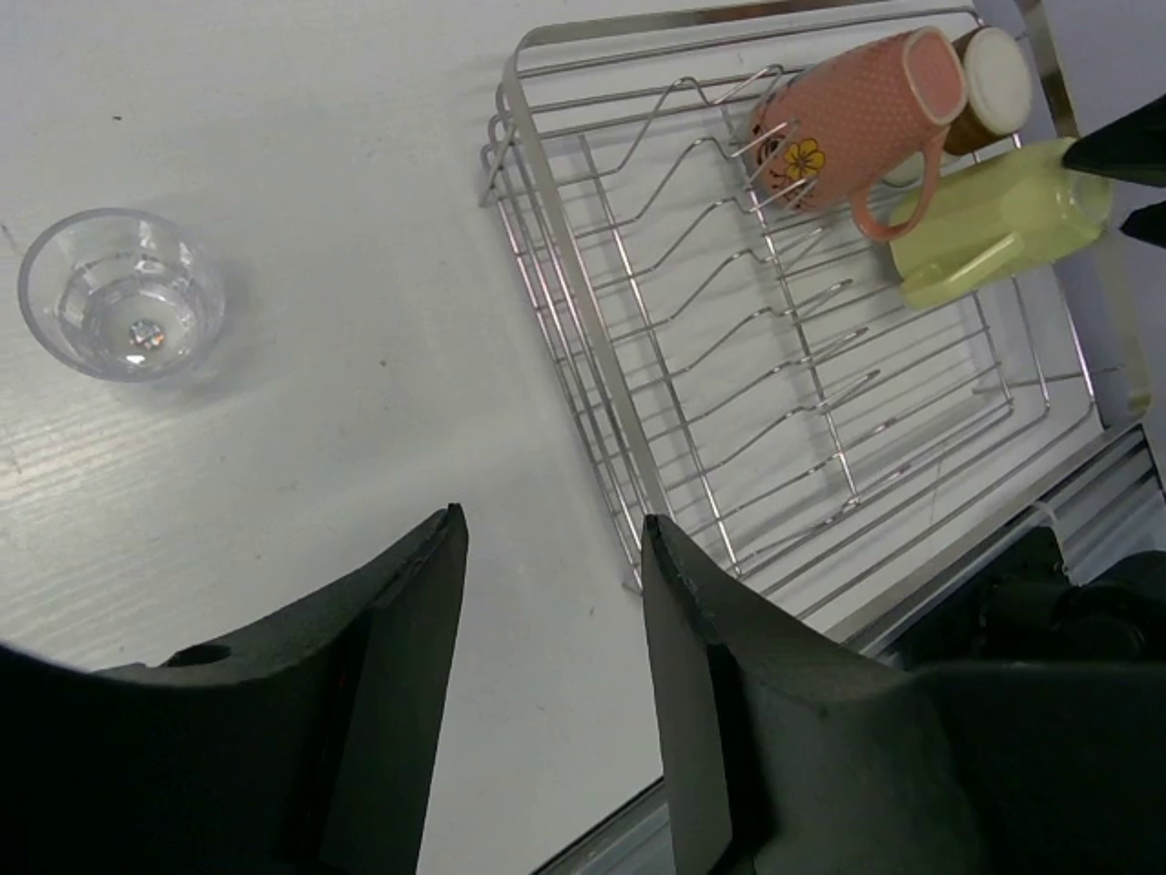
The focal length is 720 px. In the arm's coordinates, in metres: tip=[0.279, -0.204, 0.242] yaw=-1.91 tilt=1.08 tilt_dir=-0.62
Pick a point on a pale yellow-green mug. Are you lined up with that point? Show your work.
Pale yellow-green mug: at (1010, 214)
Where the gripper would land if lowered straight down: (355, 530)
Error right in the picture ~ 0.358 m
Error up in the picture ~ 0.196 m
Picture right, in the arm's axes = (cos(yaw), sin(yaw)) = (cos(-1.91), sin(-1.91)) = (-0.333, -0.943)
Picture up, in the arm's axes = (-sin(yaw), cos(yaw)) = (0.943, -0.333)
Move = error right * picture right + error up * picture up = 0.358 * (-0.333, -0.943) + 0.196 * (0.943, -0.333) = (0.066, -0.403) m
New position = tip + move = (0.279, -0.204) + (0.066, -0.403) = (0.345, -0.607) m
Distance to move = sqrt(0.066**2 + (-0.403)**2) = 0.408 m
Lined up (within 0.02 m)? 0.408 >= 0.02, so no
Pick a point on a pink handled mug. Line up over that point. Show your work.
Pink handled mug: at (884, 101)
Where the gripper would land if lowered straight down: (355, 530)
Error right in the picture ~ 0.240 m
Error up in the picture ~ 0.230 m
Picture right, in the arm's axes = (cos(yaw), sin(yaw)) = (cos(-1.91), sin(-1.91)) = (-0.333, -0.943)
Picture up, in the arm's axes = (-sin(yaw), cos(yaw)) = (0.943, -0.333)
Move = error right * picture right + error up * picture up = 0.240 * (-0.333, -0.943) + 0.230 * (0.943, -0.333) = (0.137, -0.303) m
New position = tip + move = (0.279, -0.204) + (0.137, -0.303) = (0.416, -0.507) m
Distance to move = sqrt(0.137**2 + (-0.303)**2) = 0.333 m
Lined up before the move (within 0.02 m)? 0.333 >= 0.02, so no
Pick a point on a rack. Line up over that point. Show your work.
Rack: at (828, 429)
Where the gripper would land if lowered straight down: (355, 530)
Error right in the picture ~ 0.318 m
Error up in the picture ~ 0.074 m
Picture right, in the arm's axes = (cos(yaw), sin(yaw)) = (cos(-1.91), sin(-1.91)) = (-0.333, -0.943)
Picture up, in the arm's axes = (-sin(yaw), cos(yaw)) = (0.943, -0.333)
Move = error right * picture right + error up * picture up = 0.318 * (-0.333, -0.943) + 0.074 * (0.943, -0.333) = (-0.036, -0.325) m
New position = tip + move = (0.279, -0.204) + (-0.036, -0.325) = (0.243, -0.529) m
Distance to move = sqrt((-0.036)**2 + (-0.325)**2) = 0.327 m
Lined up before the move (within 0.02 m)? 0.327 >= 0.02, so no
